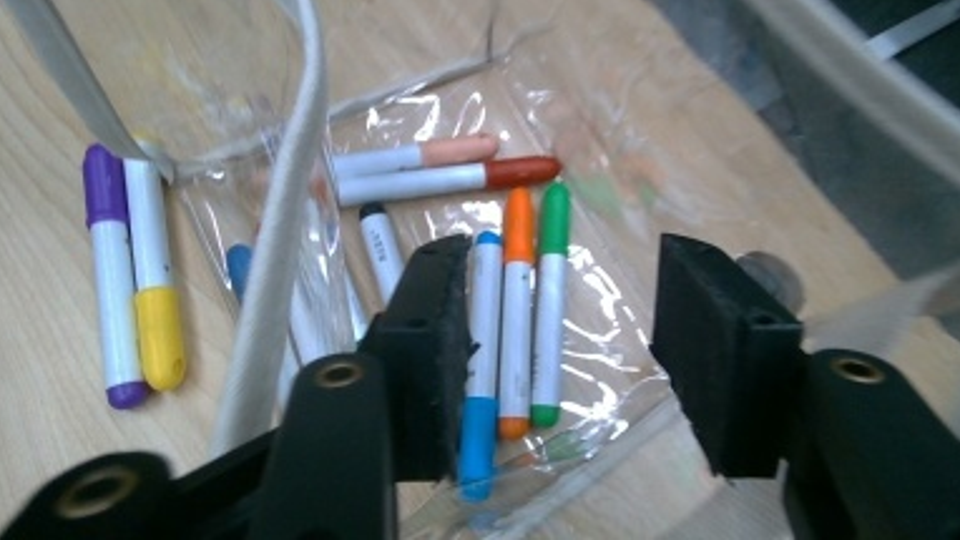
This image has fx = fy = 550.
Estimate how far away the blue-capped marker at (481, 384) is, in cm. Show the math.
Real size ≈ 13.2 cm
Edges: (473, 501), (492, 233)
Size in pixels = √((492 − 473)² + (501 − 233)²) = 269 px
Distance from the camera = focal length × real size ÷ size in pixels = 550 × 13.2 ÷ 269 = 27.0 cm
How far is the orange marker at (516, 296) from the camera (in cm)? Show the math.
Real size ≈ 13.1 cm
Edges: (512, 438), (520, 190)
Size in pixels = √((520 − 512)² + (438 − 190)²) = 248 px
Distance from the camera = focal length × real size ÷ size in pixels = 550 × 13.1 ÷ 248 = 29.1 cm
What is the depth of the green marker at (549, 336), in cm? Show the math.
Real size ≈ 13.0 cm
Edges: (545, 426), (556, 185)
Size in pixels = √((556 − 545)² + (426 − 185)²) = 241 px
Distance from the camera = focal length × real size ÷ size in pixels = 550 × 13.0 ÷ 241 = 29.7 cm
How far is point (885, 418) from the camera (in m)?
0.060
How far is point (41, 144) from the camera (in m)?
0.283
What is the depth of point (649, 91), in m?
0.373
